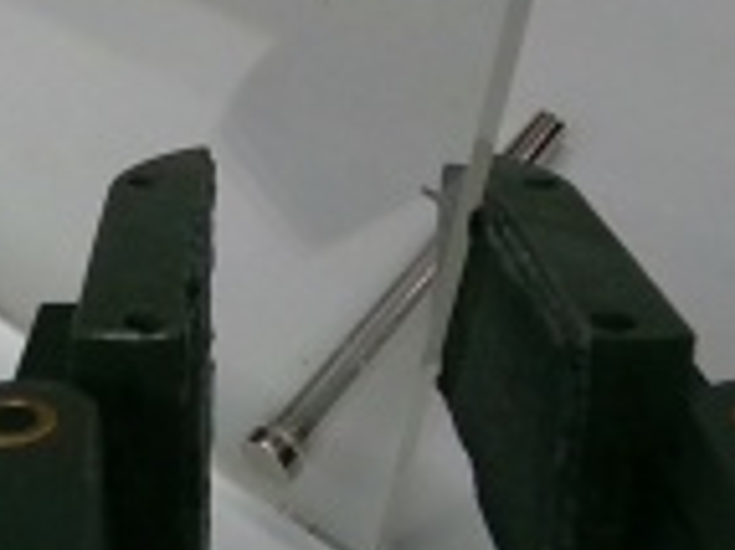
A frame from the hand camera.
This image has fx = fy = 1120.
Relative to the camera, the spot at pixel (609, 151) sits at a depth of 16.7 centimetres.
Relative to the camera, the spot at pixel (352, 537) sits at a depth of 14.1 centimetres.
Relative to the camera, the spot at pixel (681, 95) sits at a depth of 17.1 centimetres.
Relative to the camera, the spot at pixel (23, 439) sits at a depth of 6.9 centimetres.
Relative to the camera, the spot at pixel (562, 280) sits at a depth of 8.4 centimetres.
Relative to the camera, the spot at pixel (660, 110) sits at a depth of 17.0 centimetres.
